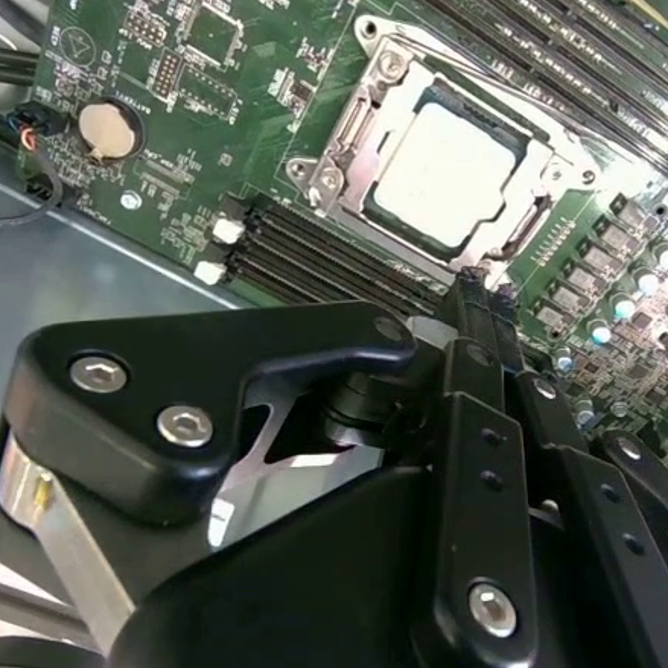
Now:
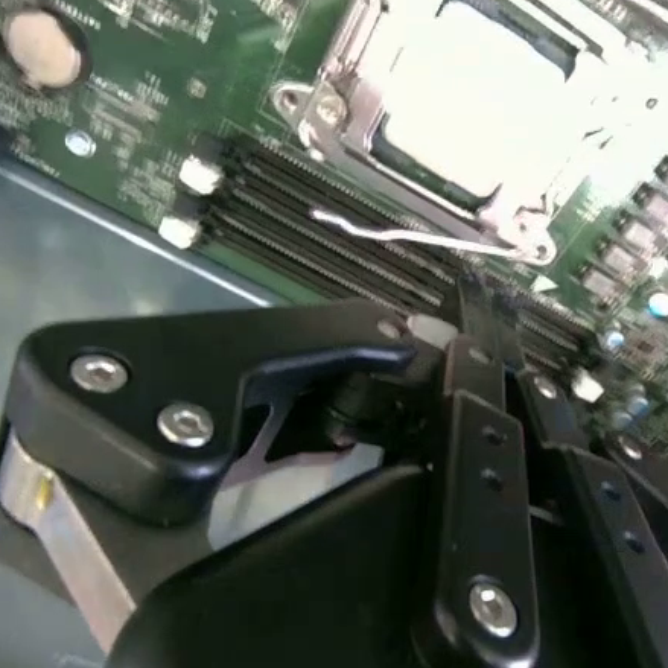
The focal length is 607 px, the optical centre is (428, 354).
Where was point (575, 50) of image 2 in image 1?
[525, 137]
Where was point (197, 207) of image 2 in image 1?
[223, 253]
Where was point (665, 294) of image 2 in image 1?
[605, 325]
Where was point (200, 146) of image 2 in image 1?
[225, 203]
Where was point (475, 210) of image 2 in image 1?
[447, 258]
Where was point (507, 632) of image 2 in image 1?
on the gripper
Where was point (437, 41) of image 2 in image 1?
[415, 129]
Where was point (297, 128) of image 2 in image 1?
[304, 191]
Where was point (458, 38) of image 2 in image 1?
[433, 127]
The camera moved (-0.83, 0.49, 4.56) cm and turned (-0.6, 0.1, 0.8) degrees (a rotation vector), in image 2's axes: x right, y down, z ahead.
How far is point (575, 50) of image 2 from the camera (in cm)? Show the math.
Match in image 1: (525, 137)
Lens distortion: small
With the camera's turn undone = (525, 137) rotated by (0.6, -0.1, -0.8) degrees = (521, 129)
Shift in y = 129 - 50 = 79 px
Pixels from centre = 129 - 354 = -225 px
Depth = (focal length · move down - pixels from centre · move ahead) / shift = (607 · 0.49 - (-225) · 4.56) / 79 = (297.43 - (-1026)) / 79 = 1323.43 / 79 = 16.8 cm
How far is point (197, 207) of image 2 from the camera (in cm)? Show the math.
Match in image 1: (223, 253)
Lens distortion: small
With the camera's turn undone = (223, 253) rotated by (0.6, -0.1, -0.8) degrees = (220, 249)
Shift in y = 249 - 207 = 42 px
Pixels from centre = 249 - 354 = -105 px
Depth = (focal length · move down - pixels from centre · move ahead) / shift = (607 · 0.49 - (-105) · 4.56) / 42 = (297.43 - (-478.8)) / 42 = 776.23 / 42 = 18.5 cm
